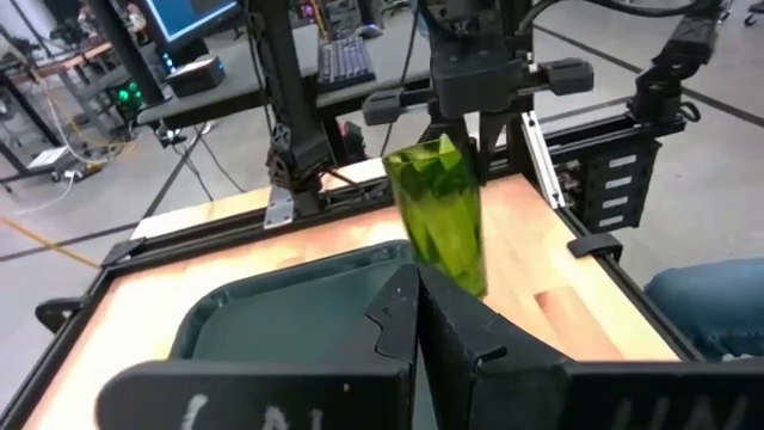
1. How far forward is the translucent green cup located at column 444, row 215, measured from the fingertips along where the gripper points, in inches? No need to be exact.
9 in
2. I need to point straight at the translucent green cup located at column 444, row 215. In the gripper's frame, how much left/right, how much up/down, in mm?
Right: 40 mm, down: 56 mm
